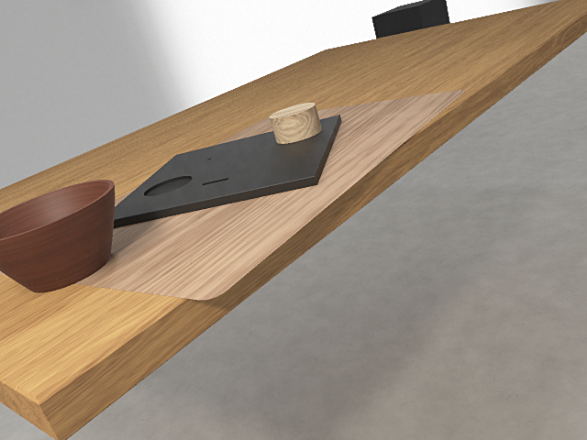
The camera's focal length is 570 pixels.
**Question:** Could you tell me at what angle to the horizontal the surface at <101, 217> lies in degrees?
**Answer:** 67°.

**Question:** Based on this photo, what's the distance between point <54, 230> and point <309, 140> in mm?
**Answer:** 289 millimeters.

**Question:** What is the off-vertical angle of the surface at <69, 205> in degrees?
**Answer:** 23°.

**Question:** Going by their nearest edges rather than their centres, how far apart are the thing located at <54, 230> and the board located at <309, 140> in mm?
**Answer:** 42 millimeters.

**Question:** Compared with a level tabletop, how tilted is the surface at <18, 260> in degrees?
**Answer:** 66°.

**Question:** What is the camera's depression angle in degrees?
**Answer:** 21°.

